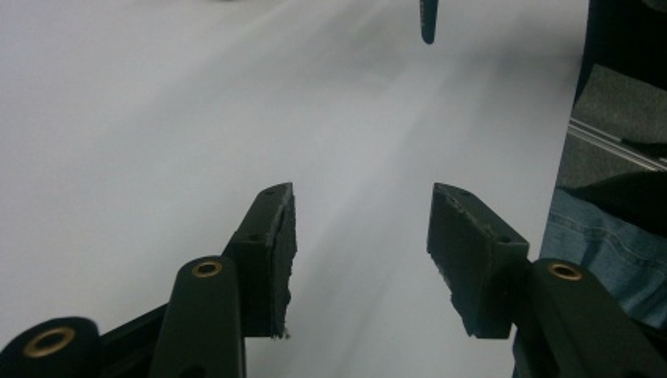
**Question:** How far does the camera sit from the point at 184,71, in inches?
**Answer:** 10.6

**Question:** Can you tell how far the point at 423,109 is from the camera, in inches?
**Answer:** 10.8

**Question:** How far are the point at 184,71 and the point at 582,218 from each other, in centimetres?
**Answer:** 38.8

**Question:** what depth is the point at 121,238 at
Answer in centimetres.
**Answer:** 19.1

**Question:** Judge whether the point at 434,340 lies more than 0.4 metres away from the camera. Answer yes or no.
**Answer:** no

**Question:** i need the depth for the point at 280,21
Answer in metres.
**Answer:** 0.319

